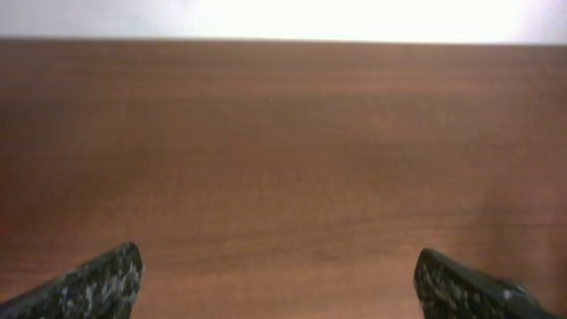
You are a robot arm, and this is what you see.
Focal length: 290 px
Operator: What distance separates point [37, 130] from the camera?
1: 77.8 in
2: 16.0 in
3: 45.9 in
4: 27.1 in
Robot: 2
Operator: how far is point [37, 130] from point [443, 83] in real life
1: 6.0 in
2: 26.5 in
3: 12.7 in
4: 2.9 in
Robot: 2
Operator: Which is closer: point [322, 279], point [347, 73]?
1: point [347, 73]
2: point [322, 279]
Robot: 2
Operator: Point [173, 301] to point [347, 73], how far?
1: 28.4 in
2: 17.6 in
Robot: 2
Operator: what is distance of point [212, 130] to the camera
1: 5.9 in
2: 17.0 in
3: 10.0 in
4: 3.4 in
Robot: 2
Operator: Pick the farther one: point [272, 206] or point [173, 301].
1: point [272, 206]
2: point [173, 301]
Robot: 1
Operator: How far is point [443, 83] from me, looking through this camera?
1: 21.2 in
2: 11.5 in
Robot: 1
